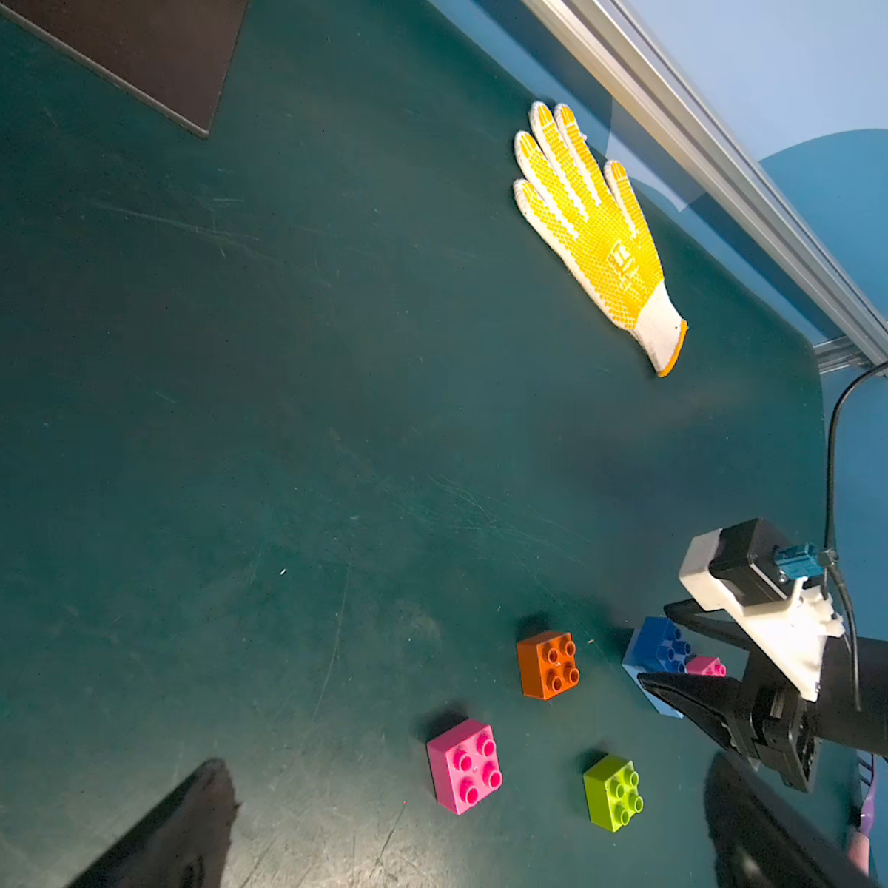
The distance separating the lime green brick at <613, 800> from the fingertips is 29 cm.
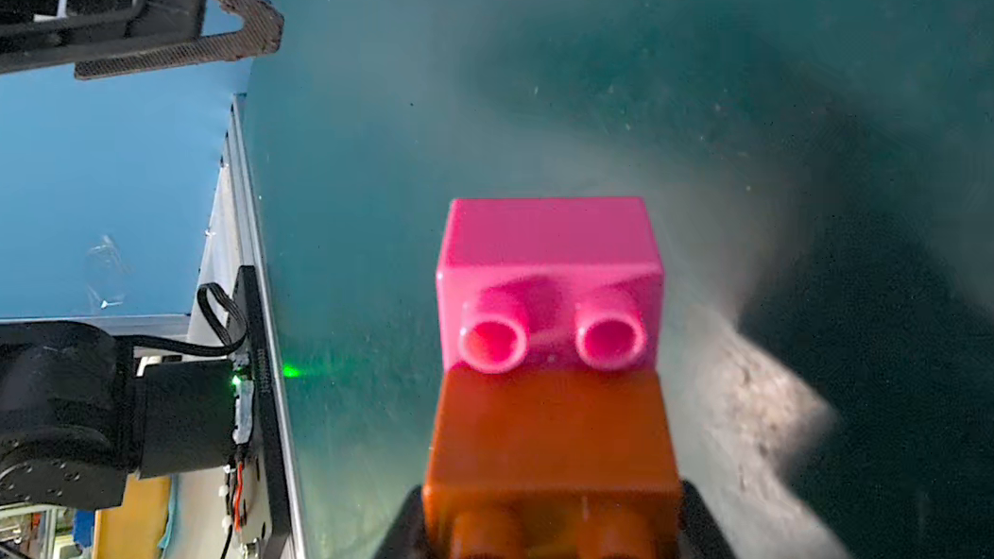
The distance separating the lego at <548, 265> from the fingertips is 4 cm.
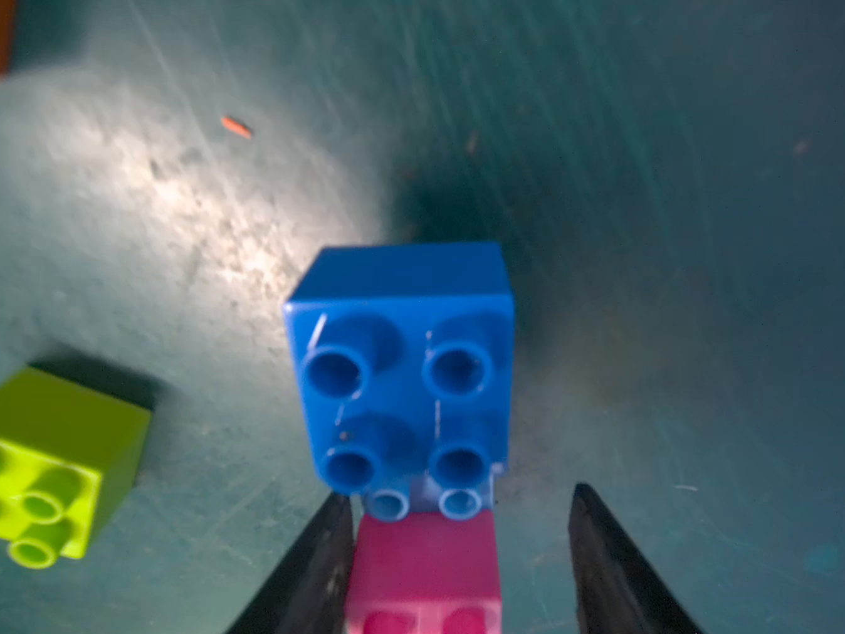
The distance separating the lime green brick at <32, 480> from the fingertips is 10 cm.
